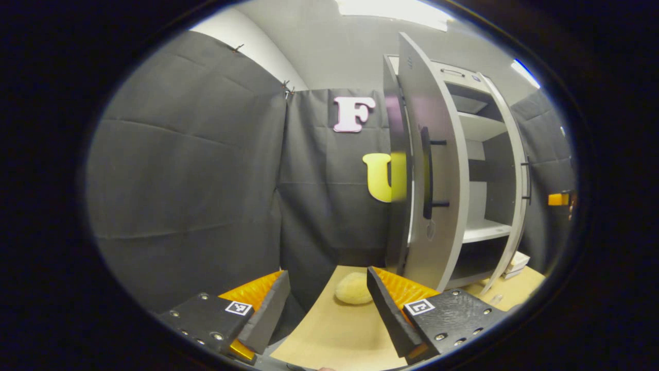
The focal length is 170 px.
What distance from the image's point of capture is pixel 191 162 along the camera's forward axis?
1.411 ft

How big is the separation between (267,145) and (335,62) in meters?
2.664

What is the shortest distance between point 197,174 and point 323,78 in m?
3.347

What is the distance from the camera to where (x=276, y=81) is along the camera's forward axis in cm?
93.2

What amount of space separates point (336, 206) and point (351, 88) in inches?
39.42

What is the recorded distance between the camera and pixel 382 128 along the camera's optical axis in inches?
37.30

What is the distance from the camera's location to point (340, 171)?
0.941 m

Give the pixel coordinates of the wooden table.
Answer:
(334, 335)

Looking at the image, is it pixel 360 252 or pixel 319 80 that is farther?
pixel 319 80

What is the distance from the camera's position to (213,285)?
43.0 cm

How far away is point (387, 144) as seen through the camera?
91.7 cm

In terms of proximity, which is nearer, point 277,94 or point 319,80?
point 277,94

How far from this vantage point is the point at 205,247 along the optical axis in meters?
0.454

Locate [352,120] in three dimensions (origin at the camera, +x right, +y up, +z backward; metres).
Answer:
(0.153, 0.499, -0.995)

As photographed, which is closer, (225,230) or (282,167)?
(225,230)

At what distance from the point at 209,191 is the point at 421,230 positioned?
0.704 m

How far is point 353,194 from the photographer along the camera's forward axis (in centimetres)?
91.0

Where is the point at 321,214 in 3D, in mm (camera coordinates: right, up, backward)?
(-49, -178, -927)
